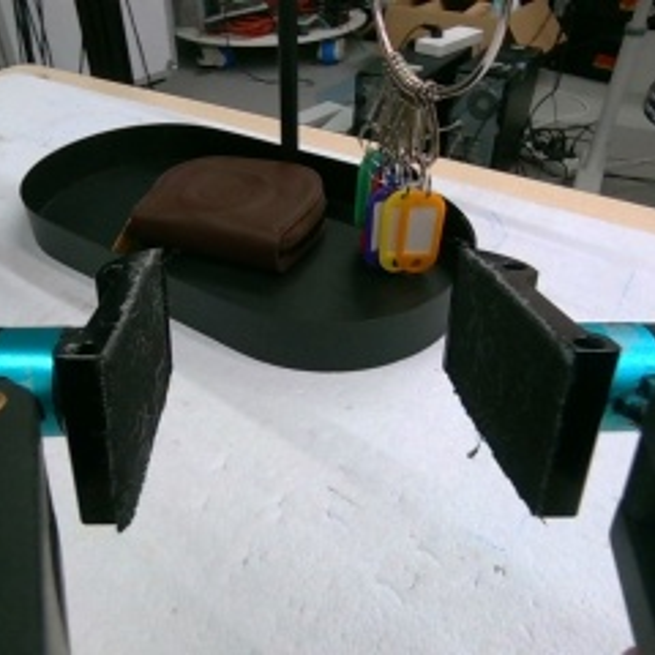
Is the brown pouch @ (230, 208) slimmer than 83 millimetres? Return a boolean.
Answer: false
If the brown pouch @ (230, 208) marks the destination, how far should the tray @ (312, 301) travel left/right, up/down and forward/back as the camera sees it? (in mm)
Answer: 45 to the left, then 55 up, then 26 forward
